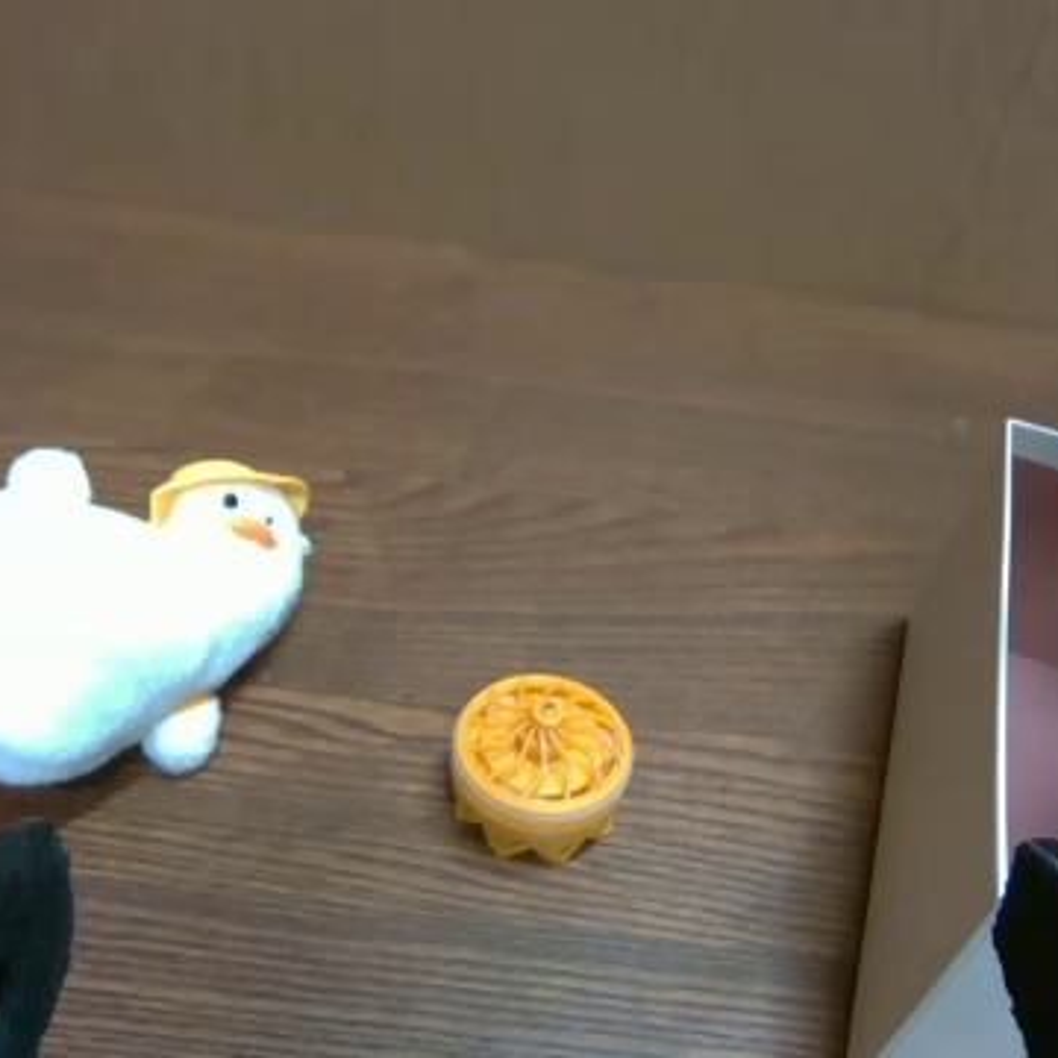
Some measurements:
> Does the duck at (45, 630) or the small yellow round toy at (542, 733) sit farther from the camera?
The small yellow round toy
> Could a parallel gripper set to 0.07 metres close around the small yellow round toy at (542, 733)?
Yes
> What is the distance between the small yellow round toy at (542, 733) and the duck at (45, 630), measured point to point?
About 0.134 metres
